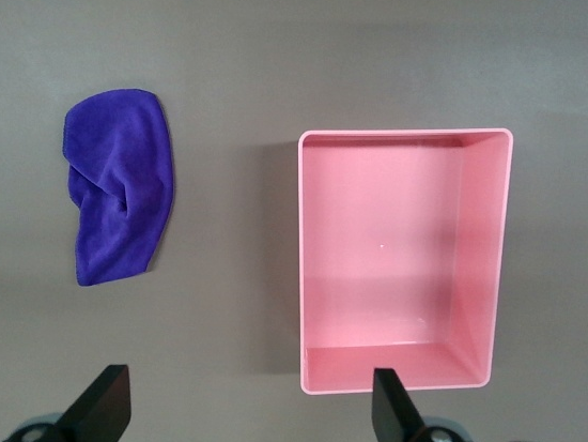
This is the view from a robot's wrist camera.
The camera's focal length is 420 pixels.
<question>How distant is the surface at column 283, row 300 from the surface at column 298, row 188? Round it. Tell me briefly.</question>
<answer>approx 0.16 metres</answer>
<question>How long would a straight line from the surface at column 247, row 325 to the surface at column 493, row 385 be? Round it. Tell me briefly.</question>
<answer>About 0.39 metres.</answer>
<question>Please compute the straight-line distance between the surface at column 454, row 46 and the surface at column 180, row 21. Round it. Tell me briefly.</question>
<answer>Close to 0.35 metres.</answer>
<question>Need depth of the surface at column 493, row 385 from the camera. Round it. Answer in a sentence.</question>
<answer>The depth is 0.64 metres.</answer>
